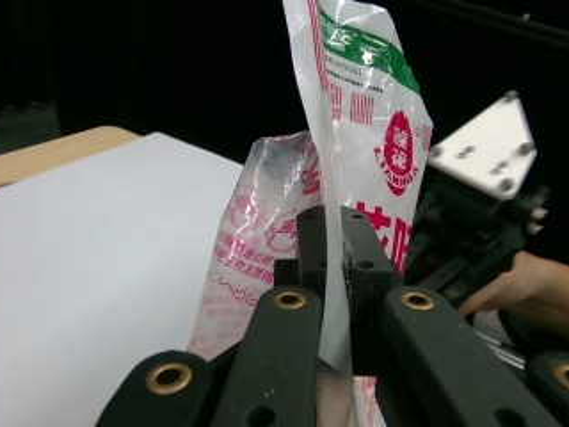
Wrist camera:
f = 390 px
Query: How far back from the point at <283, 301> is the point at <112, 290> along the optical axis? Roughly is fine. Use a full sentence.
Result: The camera's distance to the point at <112, 290> is greater than its distance to the point at <283, 301> by 275 millimetres.
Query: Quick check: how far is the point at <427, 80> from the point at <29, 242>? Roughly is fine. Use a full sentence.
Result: Measured in 3D, the distance from the point at <427, 80> to the point at <29, 242> is 1121 millimetres.
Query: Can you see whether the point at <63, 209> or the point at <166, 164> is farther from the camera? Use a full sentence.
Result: Of the point at <63, 209> and the point at <166, 164>, the more distant from the viewpoint is the point at <166, 164>.
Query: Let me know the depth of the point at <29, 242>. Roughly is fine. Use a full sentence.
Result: Seen from the camera, the point at <29, 242> lies at a depth of 376 millimetres.
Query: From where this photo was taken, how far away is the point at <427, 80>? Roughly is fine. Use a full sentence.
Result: Measured from the camera, the point at <427, 80> is 1156 millimetres away.
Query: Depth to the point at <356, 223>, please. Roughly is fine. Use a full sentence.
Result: The point at <356, 223> has a depth from the camera of 103 millimetres.
